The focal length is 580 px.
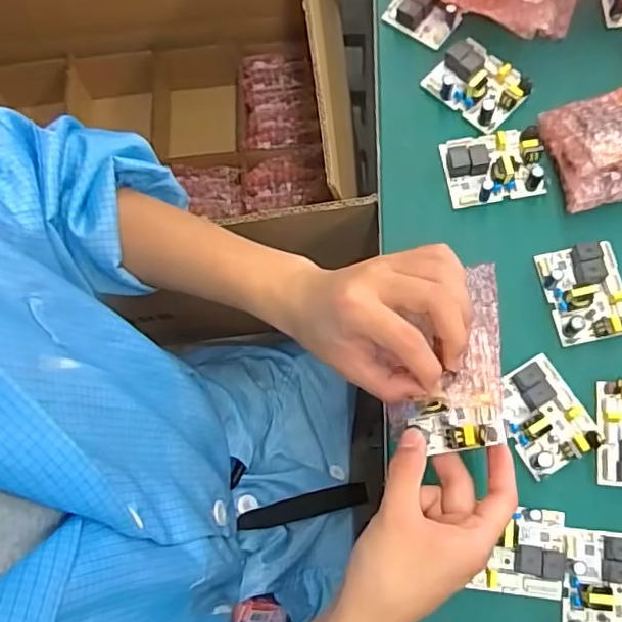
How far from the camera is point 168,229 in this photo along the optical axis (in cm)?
44.2

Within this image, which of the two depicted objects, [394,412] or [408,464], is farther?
[394,412]

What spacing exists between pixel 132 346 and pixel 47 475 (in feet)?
0.500

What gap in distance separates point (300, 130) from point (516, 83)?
33.4 cm

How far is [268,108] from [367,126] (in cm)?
29.0

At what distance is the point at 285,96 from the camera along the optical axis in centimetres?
84.4

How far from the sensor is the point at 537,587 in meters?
0.391

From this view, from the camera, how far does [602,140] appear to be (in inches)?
17.97

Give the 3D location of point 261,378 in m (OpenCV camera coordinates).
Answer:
(-0.054, 0.077, 0.651)

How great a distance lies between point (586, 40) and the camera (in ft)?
1.879

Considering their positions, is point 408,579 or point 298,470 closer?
point 408,579

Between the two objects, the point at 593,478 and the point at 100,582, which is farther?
the point at 593,478

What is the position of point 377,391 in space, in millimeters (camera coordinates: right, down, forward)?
(43, 52, 364)

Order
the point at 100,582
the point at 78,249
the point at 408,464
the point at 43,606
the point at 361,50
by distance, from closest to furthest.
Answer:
1. the point at 43,606
2. the point at 100,582
3. the point at 408,464
4. the point at 78,249
5. the point at 361,50

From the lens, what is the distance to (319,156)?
30.77 inches

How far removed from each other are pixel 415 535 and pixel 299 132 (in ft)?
2.009

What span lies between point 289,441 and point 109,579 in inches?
13.83

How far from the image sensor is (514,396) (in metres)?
0.442

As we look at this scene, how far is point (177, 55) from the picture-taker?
0.876m

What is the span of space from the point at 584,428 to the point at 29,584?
1.230ft

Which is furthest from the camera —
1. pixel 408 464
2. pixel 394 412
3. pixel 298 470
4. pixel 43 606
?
pixel 298 470

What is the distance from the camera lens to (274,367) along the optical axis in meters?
0.671

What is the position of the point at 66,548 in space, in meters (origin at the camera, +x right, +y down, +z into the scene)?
(-0.115, 0.113, 0.272)
